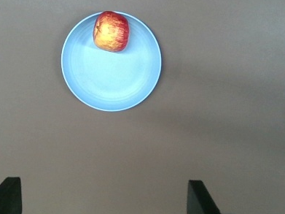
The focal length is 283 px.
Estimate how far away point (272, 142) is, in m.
0.616
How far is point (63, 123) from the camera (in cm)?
62.5
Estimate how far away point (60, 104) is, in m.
0.616
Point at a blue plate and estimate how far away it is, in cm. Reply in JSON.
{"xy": [109, 83], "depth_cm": 59.5}
